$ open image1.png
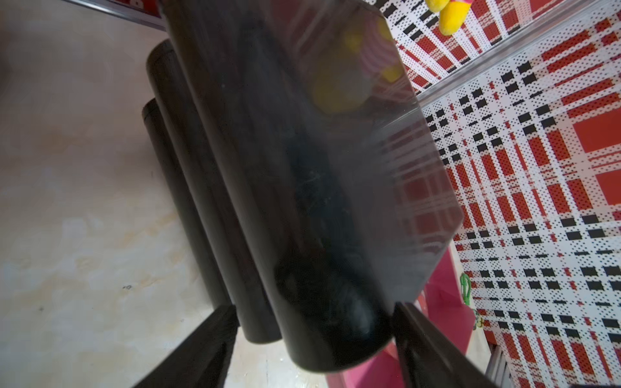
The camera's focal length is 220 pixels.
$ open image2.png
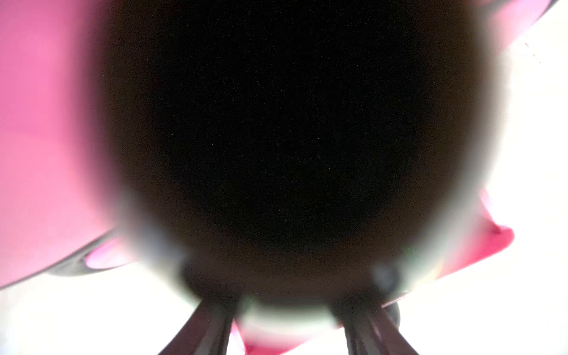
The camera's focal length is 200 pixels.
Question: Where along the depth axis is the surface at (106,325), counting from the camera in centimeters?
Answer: Maybe 17.7 cm.

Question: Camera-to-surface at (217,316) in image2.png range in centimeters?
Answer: Roughly 7.2 cm.

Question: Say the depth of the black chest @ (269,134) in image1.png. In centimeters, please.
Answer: Estimated at 9.6 cm.

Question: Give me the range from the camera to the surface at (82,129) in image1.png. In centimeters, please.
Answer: It's 18.9 cm away.

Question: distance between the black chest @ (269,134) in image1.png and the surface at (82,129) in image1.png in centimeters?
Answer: 20.5 cm

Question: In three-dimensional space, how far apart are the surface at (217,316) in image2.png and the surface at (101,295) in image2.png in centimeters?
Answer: It comes to 18.8 cm.

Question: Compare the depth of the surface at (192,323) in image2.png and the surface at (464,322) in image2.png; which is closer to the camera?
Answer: Should be the surface at (192,323) in image2.png.

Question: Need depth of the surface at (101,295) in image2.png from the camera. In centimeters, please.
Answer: Roughly 18.1 cm from the viewpoint.

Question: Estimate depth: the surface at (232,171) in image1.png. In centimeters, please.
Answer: 10.4 cm.

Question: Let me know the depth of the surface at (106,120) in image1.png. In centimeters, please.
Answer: About 20.1 cm from the camera.

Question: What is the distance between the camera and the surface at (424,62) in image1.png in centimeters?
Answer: It's roughly 53.9 cm from the lens.

